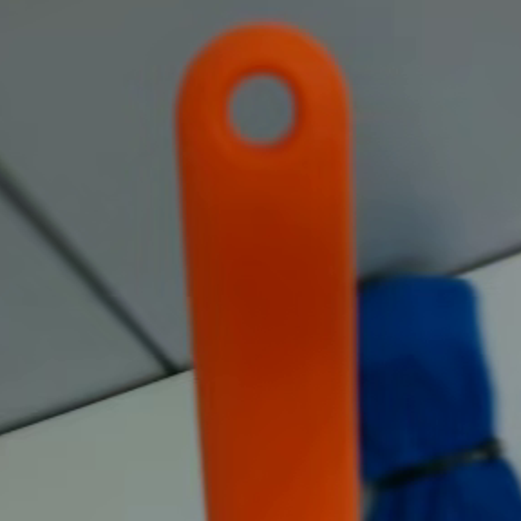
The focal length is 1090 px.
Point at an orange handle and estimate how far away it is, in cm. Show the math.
Pixel: (266, 207)
Opposite edges: (199, 424), (355, 419)
Apparent size = sqrt((355 - 199)^2 + (424 - 419)^2) = 156 px
Real size: about 1.3 cm
Distance from the camera = focal length * real size / apparent size = 1090 * 1.3 / 156 = 9.1 cm
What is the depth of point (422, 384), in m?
0.38
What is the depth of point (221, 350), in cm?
9.0
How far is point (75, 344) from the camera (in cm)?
39.5
